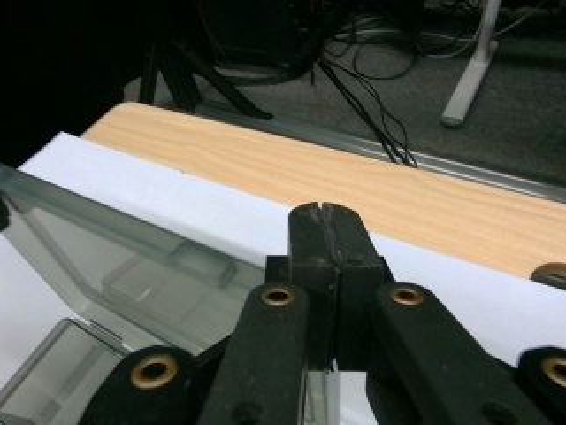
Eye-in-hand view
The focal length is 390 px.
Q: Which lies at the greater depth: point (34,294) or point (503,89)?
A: Point (503,89).
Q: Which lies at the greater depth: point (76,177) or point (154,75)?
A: Point (154,75).
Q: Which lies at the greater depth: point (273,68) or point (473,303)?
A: Point (273,68).
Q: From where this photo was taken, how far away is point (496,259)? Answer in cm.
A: It's roughly 30.0 centimeters from the lens.
